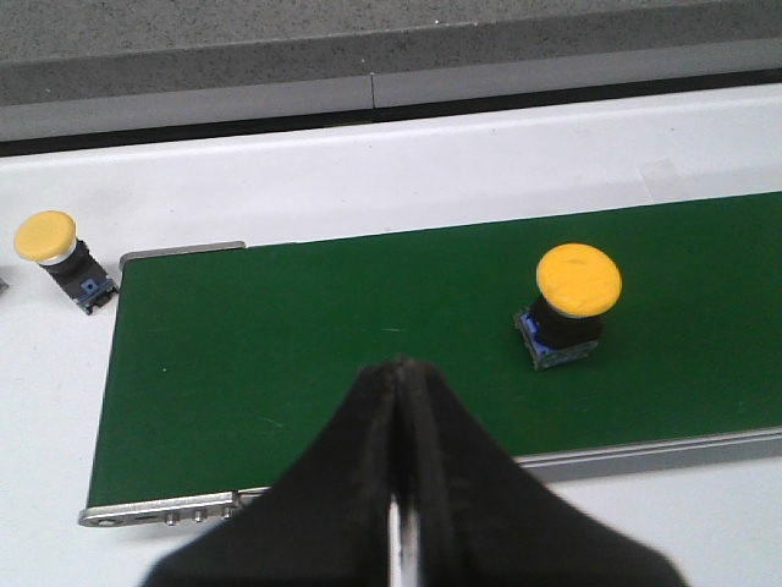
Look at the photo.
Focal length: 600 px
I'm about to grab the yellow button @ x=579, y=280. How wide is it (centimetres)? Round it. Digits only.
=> 4
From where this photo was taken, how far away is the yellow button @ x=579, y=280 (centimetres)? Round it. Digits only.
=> 29
